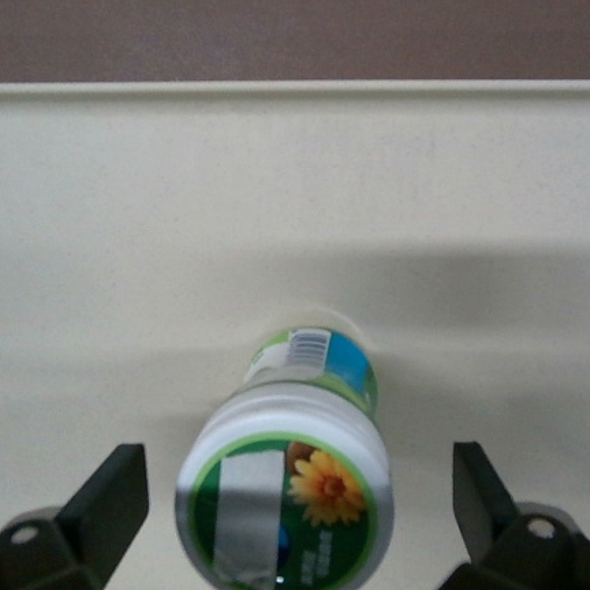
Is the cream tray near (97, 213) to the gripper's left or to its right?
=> For alignment with the cream tray near (97, 213), the direction of travel is left.
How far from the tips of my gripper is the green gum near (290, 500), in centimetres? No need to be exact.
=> The straight-line distance between the gripper tips and the green gum near (290, 500) is 3 centimetres.
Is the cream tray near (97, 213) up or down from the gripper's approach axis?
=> To aim directly at the cream tray near (97, 213), the end effector must shift, in its own frame, up.
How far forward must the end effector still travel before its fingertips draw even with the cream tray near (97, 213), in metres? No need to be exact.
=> The forward offset of the cream tray near (97, 213) from the gripper's fingertips along the gripper's axis is 0.05 metres.
